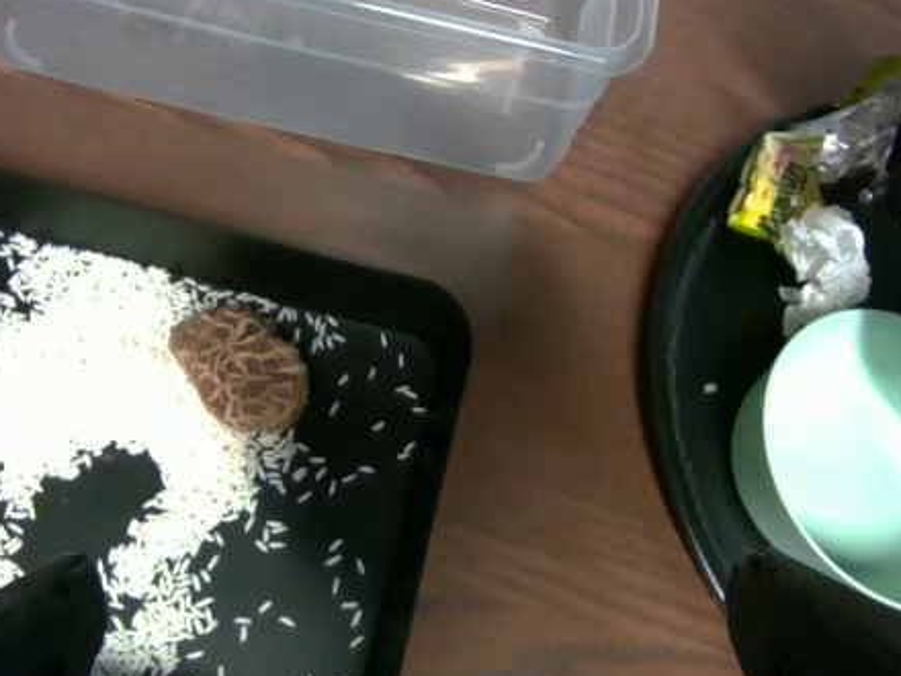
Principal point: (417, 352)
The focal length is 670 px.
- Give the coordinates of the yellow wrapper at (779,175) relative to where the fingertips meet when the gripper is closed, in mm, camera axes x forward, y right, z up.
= 226, 177, 119
